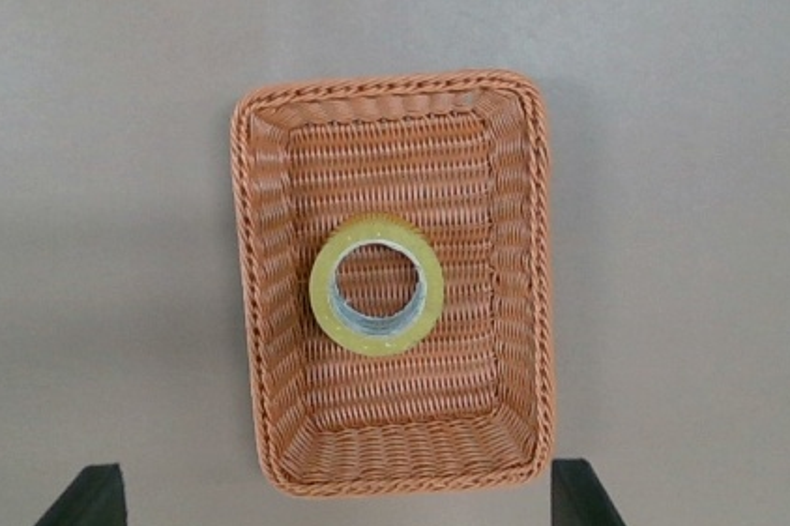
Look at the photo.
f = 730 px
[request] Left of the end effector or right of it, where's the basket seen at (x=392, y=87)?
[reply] right
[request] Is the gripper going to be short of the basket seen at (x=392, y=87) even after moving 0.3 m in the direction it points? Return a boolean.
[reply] true
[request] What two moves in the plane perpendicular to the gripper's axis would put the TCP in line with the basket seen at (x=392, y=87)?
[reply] 0.019 m right and 0.109 m up
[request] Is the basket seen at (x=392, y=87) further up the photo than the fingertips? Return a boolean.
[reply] true
